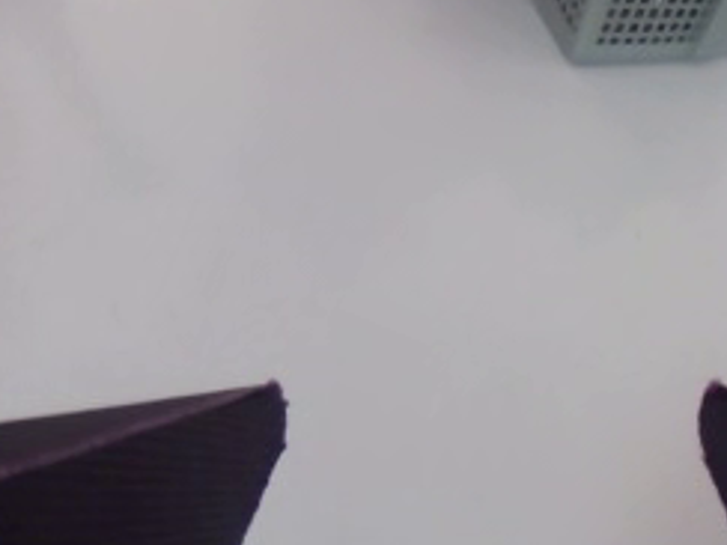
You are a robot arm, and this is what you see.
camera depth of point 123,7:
31.1 centimetres
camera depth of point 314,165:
26.0 centimetres
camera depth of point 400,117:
27.1 centimetres
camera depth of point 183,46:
29.5 centimetres
